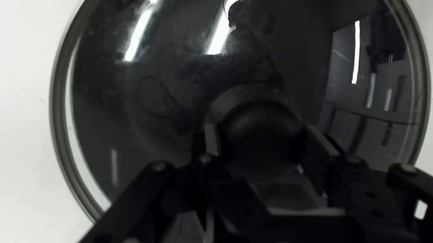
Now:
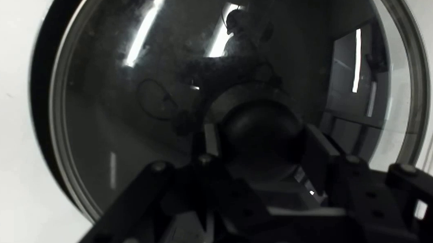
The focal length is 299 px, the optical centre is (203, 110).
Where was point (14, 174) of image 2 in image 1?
[44, 177]
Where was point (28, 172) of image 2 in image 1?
[58, 175]
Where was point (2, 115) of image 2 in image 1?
[33, 119]
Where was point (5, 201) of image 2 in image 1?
[36, 204]
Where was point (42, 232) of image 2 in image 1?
[71, 235]
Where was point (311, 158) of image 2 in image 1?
on the gripper
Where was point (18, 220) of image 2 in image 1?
[49, 223]
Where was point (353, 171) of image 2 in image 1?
on the gripper
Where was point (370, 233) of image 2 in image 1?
on the gripper
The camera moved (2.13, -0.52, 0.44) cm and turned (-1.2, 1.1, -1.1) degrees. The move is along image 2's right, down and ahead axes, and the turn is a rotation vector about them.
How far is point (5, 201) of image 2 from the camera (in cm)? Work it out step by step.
Match in image 1: (36, 204)
Lens distortion: small
Without the rotation = (36, 204) rotated by (1.2, -1.1, 1.1) degrees = (28, 195)
Shift in x = 28 - 5 = 23 px
Pixels from centre = 28 - 203 = -175 px
Depth = (focal length · move right - pixels from centre · move ahead) / shift = (299 · 2.13 - (-175) · 0.44) / 23 = (636.87 - (-77)) / 23 = 713.87 / 23 = 31.0 cm
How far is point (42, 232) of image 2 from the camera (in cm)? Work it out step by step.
Match in image 1: (71, 235)
Lens distortion: small
Without the rotation = (71, 235) rotated by (1.2, -1.1, 1.1) degrees = (63, 226)
Shift in x = 63 - 42 = 21 px
Pixels from centre = 63 - 203 = -140 px
Depth = (focal length · move right - pixels from centre · move ahead) / shift = (299 · 2.13 - (-140) · 0.44) / 21 = (636.87 - (-61.6)) / 21 = 698.47 / 21 = 33.3 cm
